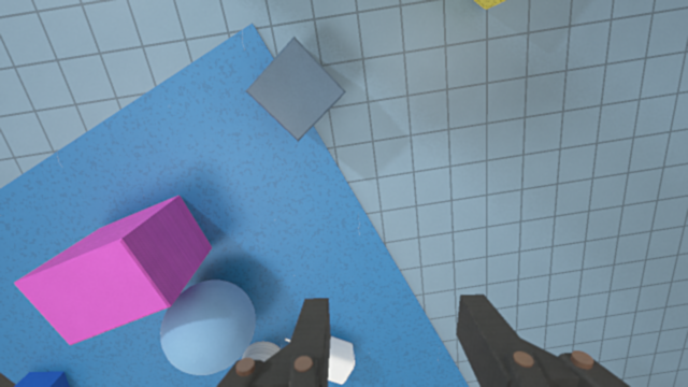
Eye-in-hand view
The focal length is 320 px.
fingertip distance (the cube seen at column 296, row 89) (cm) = 13.3
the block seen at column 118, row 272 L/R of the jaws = left
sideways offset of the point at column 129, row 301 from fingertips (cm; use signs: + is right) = -14.4
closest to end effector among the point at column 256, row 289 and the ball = ball
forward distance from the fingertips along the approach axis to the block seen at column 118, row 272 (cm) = 6.2
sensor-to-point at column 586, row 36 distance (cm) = 22.2
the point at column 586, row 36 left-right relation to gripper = right
